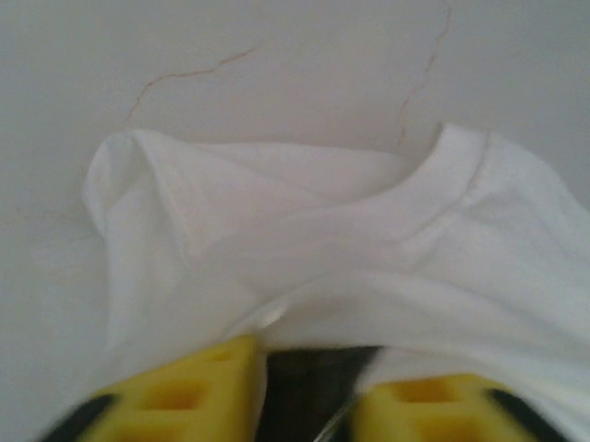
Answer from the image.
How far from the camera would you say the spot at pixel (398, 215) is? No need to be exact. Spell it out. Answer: One hundred ninety-five millimetres
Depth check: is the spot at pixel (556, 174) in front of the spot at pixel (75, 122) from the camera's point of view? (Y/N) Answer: N
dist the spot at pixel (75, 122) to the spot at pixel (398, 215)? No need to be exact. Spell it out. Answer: One hundred eighty-three millimetres
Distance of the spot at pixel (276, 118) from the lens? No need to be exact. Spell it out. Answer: Two hundred seventeen millimetres
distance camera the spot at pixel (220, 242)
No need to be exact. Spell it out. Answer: One hundred seventy-eight millimetres
